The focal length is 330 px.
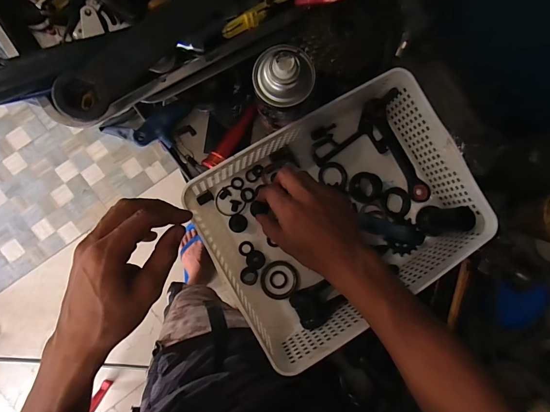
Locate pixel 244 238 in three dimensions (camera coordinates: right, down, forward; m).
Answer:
(-0.041, 0.044, 0.441)

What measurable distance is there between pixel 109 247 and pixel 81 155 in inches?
47.19

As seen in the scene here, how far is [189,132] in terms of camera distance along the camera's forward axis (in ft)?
1.533

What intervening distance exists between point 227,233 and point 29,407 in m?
0.253

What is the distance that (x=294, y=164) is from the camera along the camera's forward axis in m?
0.448

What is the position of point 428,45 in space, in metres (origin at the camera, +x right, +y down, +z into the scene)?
(0.238, -0.249, 0.502)

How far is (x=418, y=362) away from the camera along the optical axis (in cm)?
30.9

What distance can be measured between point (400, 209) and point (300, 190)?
19.3 centimetres

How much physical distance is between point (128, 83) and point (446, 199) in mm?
430

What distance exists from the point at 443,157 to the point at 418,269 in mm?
152

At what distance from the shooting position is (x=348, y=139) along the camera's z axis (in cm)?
47.4

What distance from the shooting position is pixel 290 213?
348 mm

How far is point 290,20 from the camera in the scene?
41.4 cm

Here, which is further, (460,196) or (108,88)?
(460,196)

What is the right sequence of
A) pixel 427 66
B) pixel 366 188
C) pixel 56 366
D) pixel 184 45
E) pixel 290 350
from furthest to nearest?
1. pixel 427 66
2. pixel 366 188
3. pixel 290 350
4. pixel 184 45
5. pixel 56 366

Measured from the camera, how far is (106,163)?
4.192ft

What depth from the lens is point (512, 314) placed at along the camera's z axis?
487 millimetres

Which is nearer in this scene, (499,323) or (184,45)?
(184,45)

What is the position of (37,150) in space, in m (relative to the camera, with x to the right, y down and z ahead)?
(-0.912, -0.212, 1.241)

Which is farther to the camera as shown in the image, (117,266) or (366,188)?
(366,188)

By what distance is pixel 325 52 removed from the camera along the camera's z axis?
369 millimetres

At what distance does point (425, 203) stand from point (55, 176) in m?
1.309

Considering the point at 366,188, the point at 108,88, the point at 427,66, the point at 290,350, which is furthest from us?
the point at 427,66
